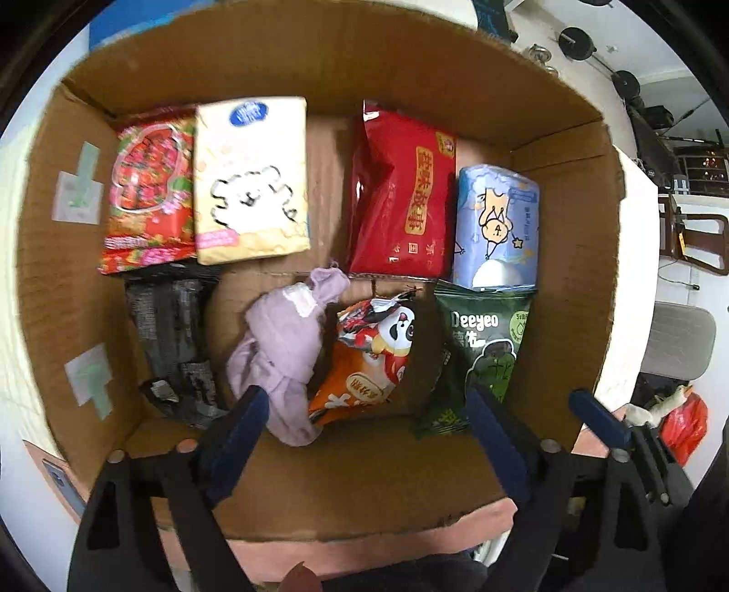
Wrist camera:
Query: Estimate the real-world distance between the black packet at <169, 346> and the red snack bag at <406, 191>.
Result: 16.8 cm
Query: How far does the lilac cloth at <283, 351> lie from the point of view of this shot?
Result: 13.7 cm
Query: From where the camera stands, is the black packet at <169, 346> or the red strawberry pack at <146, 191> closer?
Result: the red strawberry pack
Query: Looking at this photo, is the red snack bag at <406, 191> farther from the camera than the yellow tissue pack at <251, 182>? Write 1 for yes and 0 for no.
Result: 1
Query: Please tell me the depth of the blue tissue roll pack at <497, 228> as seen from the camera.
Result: 16.1 cm
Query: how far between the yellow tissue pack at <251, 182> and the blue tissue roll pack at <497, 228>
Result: 14.6 cm
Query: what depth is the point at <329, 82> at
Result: 11.7 cm
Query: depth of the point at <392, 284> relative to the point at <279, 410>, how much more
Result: 3.7 cm
